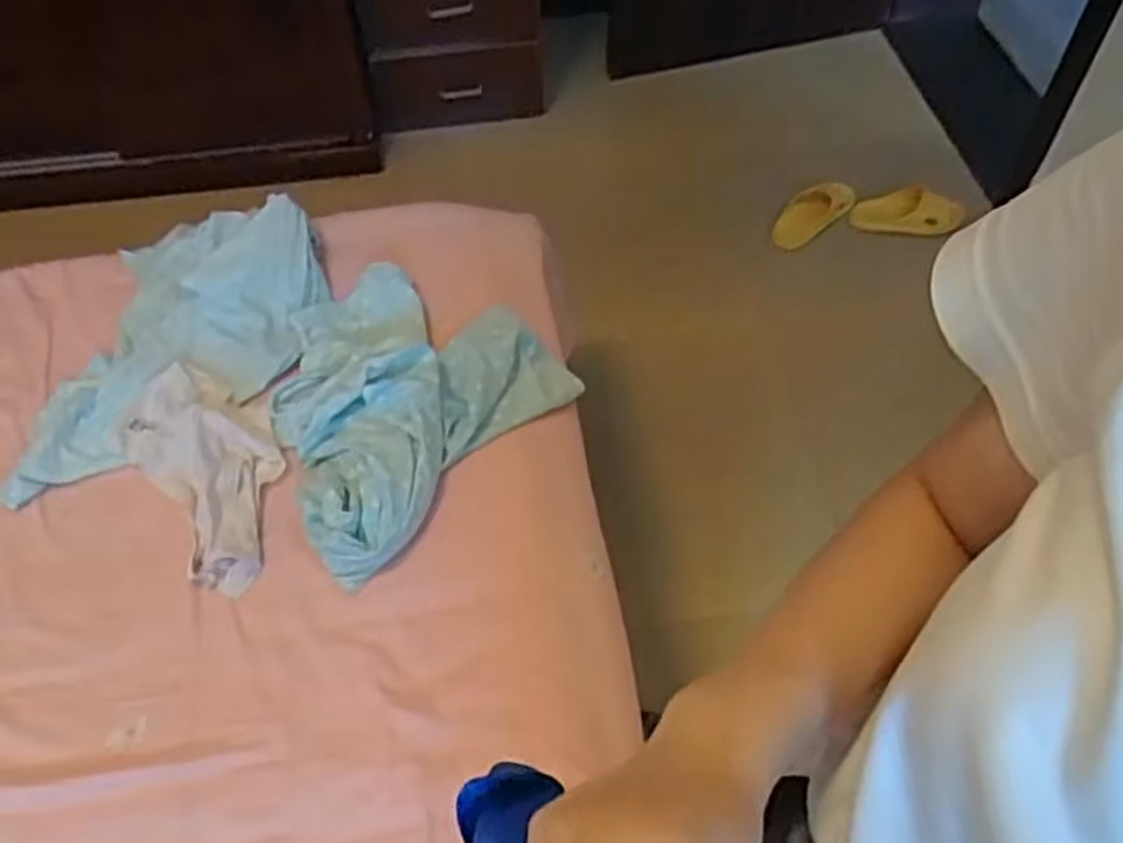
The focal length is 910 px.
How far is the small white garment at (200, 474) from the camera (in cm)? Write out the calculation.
Edges: (203, 373), (203, 585)
Actual size ≈ 23.1 cm
Size in the image = 585 − 373 = 212 px
Distance from the camera = focal length × actual size / size in the image = 910 × 23.1 / 212 = 99.2 cm
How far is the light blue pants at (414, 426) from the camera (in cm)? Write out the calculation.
Edges: (310, 542), (540, 339)
Actual size ≈ 34.4 cm
Size in the image = √((540 − 310)² + (542 − 339)²) = 307 px
Distance from the camera = focal length × actual size / size in the image = 910 × 34.4 / 307 = 102.0 cm
